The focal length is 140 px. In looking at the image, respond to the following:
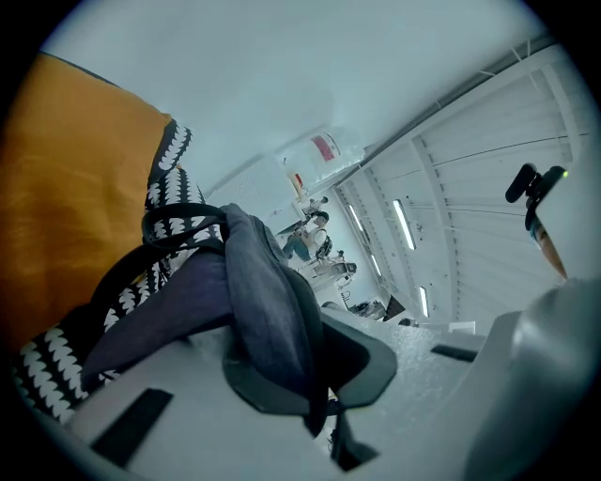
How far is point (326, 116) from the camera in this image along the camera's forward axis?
2.101 ft

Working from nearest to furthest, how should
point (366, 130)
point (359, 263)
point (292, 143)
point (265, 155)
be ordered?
point (265, 155) < point (292, 143) < point (366, 130) < point (359, 263)

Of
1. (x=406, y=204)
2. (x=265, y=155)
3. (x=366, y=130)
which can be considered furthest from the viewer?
(x=406, y=204)

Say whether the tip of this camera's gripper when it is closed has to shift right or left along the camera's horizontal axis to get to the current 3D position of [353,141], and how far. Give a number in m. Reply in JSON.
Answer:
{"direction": "right", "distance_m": 0.290}

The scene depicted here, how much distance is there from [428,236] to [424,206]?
27.61 inches

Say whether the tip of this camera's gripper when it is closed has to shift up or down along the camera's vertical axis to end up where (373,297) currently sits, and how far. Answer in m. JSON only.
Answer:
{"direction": "down", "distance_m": 2.202}

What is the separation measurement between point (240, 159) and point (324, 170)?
46.5 centimetres

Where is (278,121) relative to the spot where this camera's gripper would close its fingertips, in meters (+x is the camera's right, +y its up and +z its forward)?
(-0.112, 0.593, 0.416)

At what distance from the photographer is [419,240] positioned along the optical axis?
2778 mm

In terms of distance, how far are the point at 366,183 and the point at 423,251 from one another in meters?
2.294

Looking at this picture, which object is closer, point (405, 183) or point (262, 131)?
point (262, 131)

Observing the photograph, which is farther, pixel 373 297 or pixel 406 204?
pixel 373 297

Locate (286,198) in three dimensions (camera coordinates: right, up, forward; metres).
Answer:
(-0.079, 0.227, 0.741)

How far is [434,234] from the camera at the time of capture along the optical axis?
7.251ft

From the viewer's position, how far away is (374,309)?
4981 mm

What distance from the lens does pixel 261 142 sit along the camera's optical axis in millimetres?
618

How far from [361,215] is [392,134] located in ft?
10.609

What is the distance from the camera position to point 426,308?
9.705 feet

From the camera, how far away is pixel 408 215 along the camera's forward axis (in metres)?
2.762

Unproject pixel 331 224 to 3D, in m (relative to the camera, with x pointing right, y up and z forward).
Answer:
(1.085, 0.570, 4.986)

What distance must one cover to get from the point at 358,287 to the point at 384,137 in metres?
4.861

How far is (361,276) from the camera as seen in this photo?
5.010 meters

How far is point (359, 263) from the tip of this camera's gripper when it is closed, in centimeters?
538.0

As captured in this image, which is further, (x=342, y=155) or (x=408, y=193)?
(x=408, y=193)

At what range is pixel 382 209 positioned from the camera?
3.506 m

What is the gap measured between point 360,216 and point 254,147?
15.572ft

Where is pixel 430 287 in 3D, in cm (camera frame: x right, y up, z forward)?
(347.3, -124.5, 294.6)
